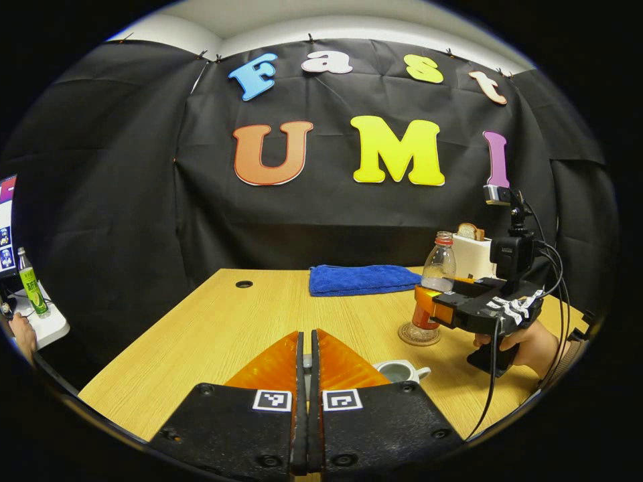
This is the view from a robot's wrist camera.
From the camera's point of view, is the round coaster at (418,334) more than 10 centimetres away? Yes
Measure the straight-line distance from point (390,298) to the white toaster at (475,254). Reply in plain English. I'd say 31 centimetres.
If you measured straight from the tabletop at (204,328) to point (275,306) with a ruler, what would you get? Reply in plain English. Estimated: 18 centimetres.
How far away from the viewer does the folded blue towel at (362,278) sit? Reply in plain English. The folded blue towel at (362,278) sits about 59 centimetres away.
